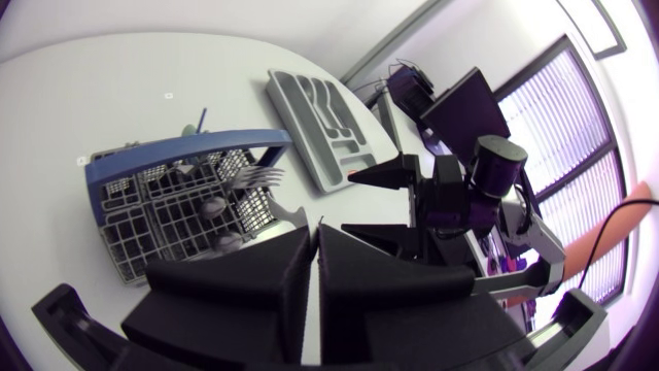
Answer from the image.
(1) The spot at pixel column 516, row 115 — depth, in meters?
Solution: 1.657
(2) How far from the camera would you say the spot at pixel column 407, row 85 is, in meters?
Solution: 1.264
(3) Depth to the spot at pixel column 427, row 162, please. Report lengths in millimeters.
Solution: 1214
